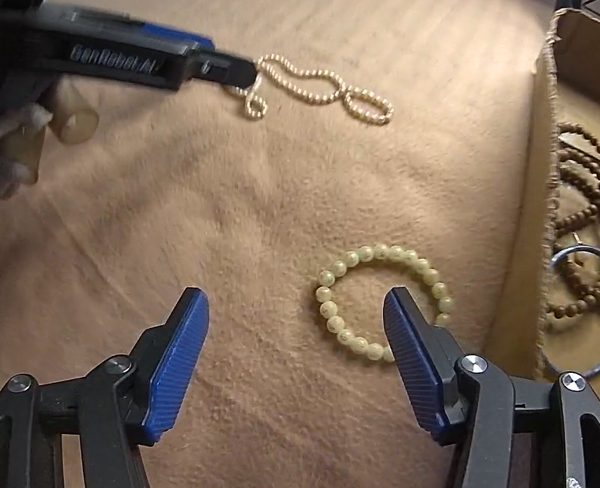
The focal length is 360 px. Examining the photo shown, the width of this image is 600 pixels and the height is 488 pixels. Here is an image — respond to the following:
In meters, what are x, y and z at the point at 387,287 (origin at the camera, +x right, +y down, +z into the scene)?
(0.041, 0.021, 0.166)

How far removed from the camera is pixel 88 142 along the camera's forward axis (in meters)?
0.218

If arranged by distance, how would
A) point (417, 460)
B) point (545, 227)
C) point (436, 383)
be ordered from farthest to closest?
point (417, 460), point (545, 227), point (436, 383)

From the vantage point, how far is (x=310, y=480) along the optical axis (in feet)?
0.439

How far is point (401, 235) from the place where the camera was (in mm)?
175

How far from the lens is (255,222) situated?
0.184 metres

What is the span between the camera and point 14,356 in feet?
0.527

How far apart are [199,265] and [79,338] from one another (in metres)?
0.082

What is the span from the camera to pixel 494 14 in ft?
0.831

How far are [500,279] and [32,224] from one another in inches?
11.31

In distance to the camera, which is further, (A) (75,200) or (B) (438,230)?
(A) (75,200)

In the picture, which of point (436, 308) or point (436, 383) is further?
point (436, 308)

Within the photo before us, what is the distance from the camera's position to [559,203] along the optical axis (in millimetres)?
166

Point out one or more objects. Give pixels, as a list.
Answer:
- box (539, 175)

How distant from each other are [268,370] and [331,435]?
0.041 metres

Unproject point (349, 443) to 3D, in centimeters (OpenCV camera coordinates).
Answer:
(2.1, 8.8, 13.9)

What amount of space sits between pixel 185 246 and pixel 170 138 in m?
0.077

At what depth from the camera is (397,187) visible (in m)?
0.185
